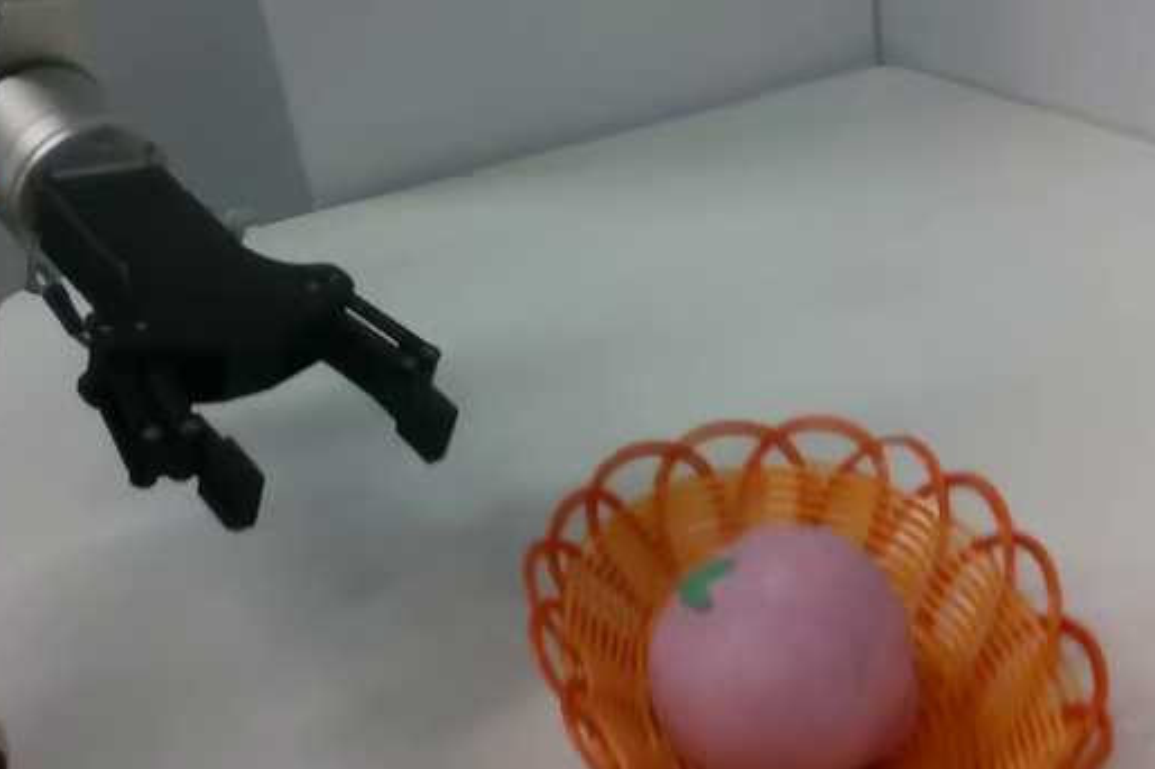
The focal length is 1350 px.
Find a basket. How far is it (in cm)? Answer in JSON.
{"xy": [1014, 738], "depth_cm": 32.0}
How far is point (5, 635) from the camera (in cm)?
47.1
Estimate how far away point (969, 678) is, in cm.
34.2
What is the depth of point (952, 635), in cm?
35.4
